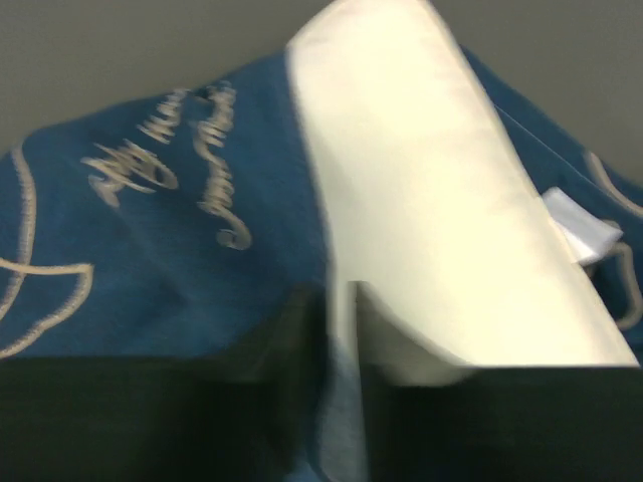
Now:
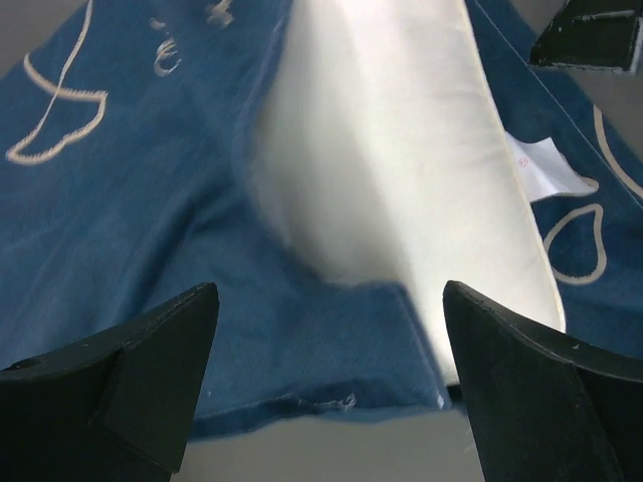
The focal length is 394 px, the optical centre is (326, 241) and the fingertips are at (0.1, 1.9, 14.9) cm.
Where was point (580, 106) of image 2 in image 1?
[578, 154]
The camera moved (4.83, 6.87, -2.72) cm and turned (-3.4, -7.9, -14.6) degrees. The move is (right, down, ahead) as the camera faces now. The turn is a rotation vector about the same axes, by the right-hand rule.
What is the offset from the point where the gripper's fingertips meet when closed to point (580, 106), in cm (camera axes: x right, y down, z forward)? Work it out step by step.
Match in image 1: (578, 154)
Lens distortion: small
Without the rotation = (578, 154) rotated by (3.4, 7.9, 14.6) degrees = (685, 201)
Shift in x = 685 − 580 = 105 px
Pixels from centre = 685 − 326 = 359 px
Depth = (focal length × move right − pixels from centre × move ahead) ÷ shift = (394 × 4.83 − 359 × (-2.72)) ÷ 105 = (1903.02 − (-976.48)) ÷ 105 = 2879.5 ÷ 105 = 27.4 cm
Right of the camera ≈ 17.9 cm
Down from the camera ≈ -9.5 cm
Offset = (right, down, depth) − fingertips = (17.9, -9.5, 27.4) − (0.1, 1.9, 14.9) = (17.8, -11.4, 12.5) cm
Between the fingers? no
